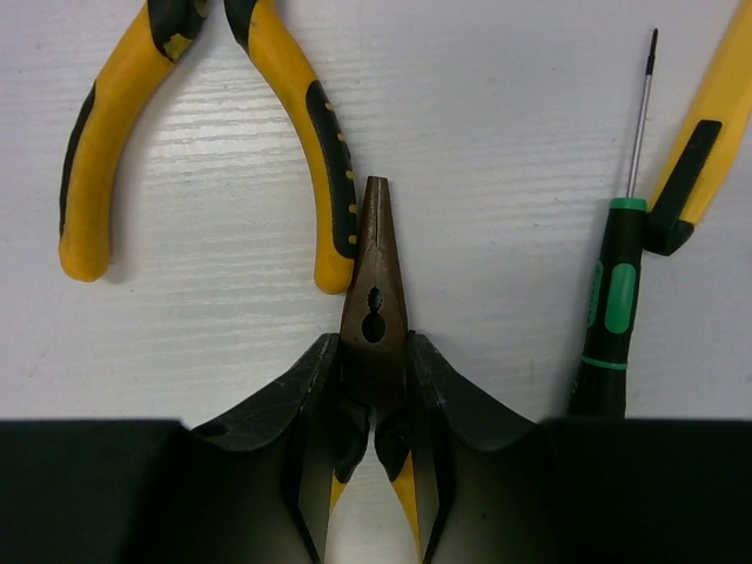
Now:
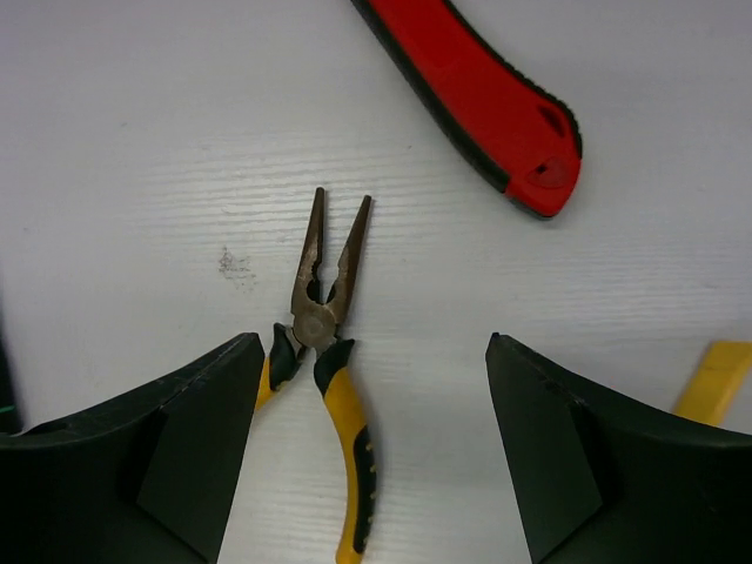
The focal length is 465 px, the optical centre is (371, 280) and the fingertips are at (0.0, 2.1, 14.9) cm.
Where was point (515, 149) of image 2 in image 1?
out of view
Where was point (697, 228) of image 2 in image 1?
out of view
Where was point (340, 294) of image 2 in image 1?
out of view
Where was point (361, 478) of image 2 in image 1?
[328, 149]
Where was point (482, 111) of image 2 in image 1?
out of view
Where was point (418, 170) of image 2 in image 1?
out of view
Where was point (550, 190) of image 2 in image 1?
out of view
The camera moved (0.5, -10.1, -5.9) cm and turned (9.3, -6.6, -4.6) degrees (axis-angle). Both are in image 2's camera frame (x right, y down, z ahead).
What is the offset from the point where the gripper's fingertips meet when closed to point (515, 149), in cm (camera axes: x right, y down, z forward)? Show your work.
Match in image 1: out of view, so can't triangulate
Estimated depth ≈ 17.4 cm
Right of the camera = (x - centre x) × depth / focal length = (515 - 371) × 17.4 / 465 = 5.4 cm
Down from the camera = (y - centre y) × depth / focal length = (149 - 280) × 17.4 / 465 = -4.9 cm
From the fingertips = (right, down, depth) - fingertips = (5.4, -4.9, 17.4) - (0.0, 2.1, 14.9) = (5.4, -7.0, 2.5) cm
Between the fingers? no
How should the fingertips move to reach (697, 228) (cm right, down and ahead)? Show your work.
Match in image 1: out of view, so can't triangulate
Estimated depth ≈ 18.4 cm
Right of the camera ≈ 13.1 cm
Down from the camera ≈ -2.1 cm
From the fingertips = (right, down, depth) - fingertips = (13.1, -2.1, 18.4) - (0.0, 2.1, 14.9) = (13.1, -4.2, 3.5) cm
Between the fingers? no
